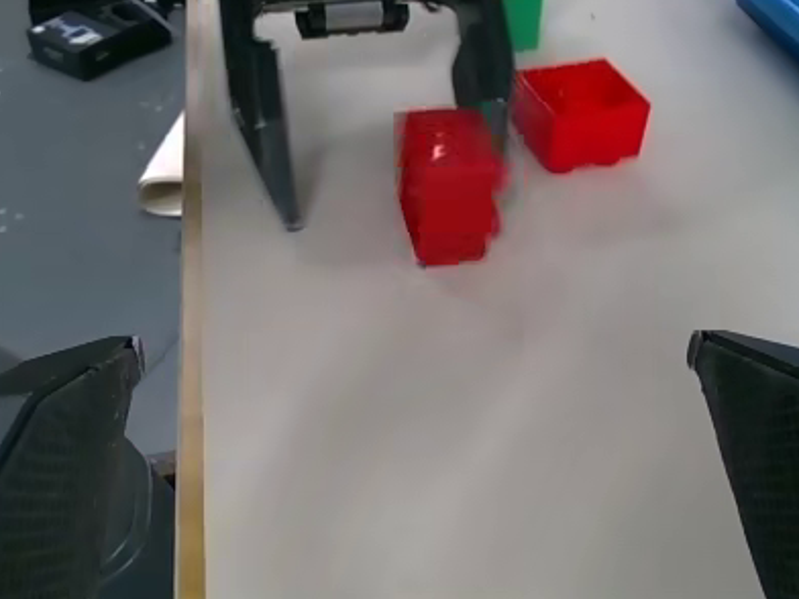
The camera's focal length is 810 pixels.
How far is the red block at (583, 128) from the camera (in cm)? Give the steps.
True size ≈ 3.2 cm
Endpoints: (574, 65), (589, 166)
Size in pixels = √((589 − 574)² + (166 − 65)²) = 102 px
Distance = focal length × true size / size in pixels = 810 × 3.2 / 102 = 25.4 cm
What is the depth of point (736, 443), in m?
0.09
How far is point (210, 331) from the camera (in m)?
0.21
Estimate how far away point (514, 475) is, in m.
0.17
